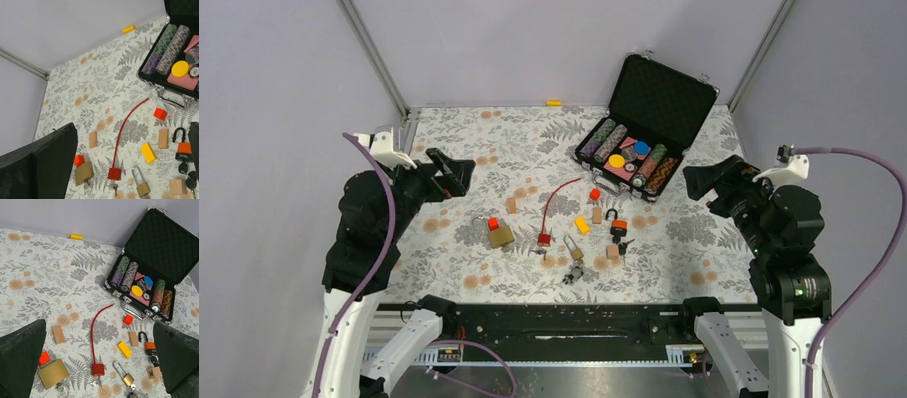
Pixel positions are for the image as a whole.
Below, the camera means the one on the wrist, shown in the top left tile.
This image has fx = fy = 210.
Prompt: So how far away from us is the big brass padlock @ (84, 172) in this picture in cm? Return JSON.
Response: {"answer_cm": 66.8}

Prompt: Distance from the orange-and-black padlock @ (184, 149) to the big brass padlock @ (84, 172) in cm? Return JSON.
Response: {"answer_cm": 33.0}

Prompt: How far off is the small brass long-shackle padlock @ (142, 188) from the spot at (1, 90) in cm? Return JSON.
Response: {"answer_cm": 77.0}

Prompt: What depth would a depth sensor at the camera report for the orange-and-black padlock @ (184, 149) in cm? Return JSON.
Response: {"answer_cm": 47.2}

